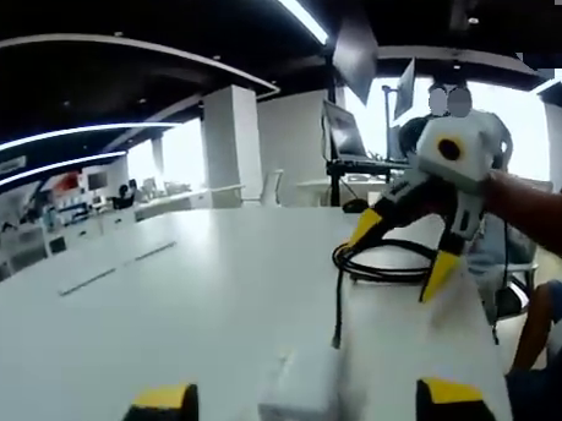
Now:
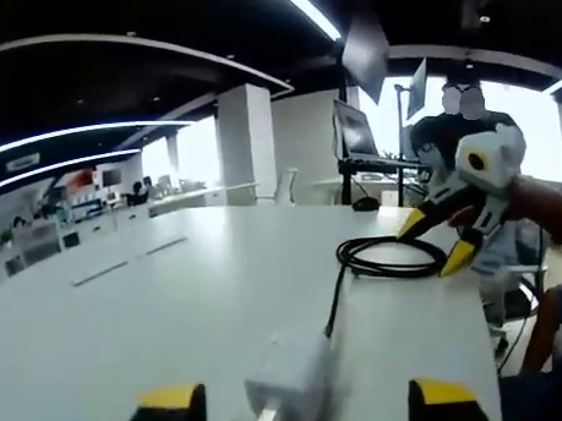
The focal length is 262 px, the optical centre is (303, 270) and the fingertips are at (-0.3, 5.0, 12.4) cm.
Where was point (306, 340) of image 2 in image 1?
[317, 356]
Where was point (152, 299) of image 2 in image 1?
[142, 308]
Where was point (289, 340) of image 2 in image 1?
[300, 358]
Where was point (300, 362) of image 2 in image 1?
[315, 381]
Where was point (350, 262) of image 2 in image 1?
[347, 267]
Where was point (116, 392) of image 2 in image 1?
[110, 395]
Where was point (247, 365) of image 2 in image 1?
[251, 376]
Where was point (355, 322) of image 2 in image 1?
[359, 329]
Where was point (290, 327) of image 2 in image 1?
[294, 337]
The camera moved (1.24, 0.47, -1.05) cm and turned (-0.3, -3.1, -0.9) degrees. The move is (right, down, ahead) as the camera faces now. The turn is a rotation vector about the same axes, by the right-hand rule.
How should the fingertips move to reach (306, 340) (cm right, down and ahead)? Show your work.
Match in image 1: (317, 356)
Lens distortion: small
With the camera's turn undone = (317, 356) rotated by (0.3, 3.1, 0.9) degrees = (330, 355)
Disparity in x = 330 - 306 = 24 px
Pixels from centre = 330 - 303 = 27 px
Depth = (focal length * move right - pixels from centre * move ahead) / disparity = (262 * 1.24 - 27 * (-1.05)) / 24 = (324.88 - (-28.35)) / 24 = 353.23 / 24 = 14.7 cm
Right of the camera = (x - centre x) * depth / focal length = (306 - 303) * 14.7 / 262 = 0.2 cm
Down from the camera = (y - centre y) * depth / focal length = (340 - 270) * 14.7 / 262 = 3.9 cm
Offset = (right, down, depth) - fingertips = (0.2, 3.9, 14.7) - (-0.3, 5.0, 12.4) = (0.5, -1.1, 2.3) cm
Is that point where the fingertips would close? no
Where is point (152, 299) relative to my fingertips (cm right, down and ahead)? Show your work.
Match in image 1: (142, 308)
Lens distortion: too large to triangulate
Depth ≈ 29.2 cm
Right of the camera ≈ -19.1 cm
Down from the camera ≈ 3.7 cm
Offset = (right, down, depth) - fingertips = (-19.1, 3.7, 29.2) - (-0.3, 5.0, 12.4) = (-18.8, -1.3, 16.8) cm
Is that point where the fingertips would close? no
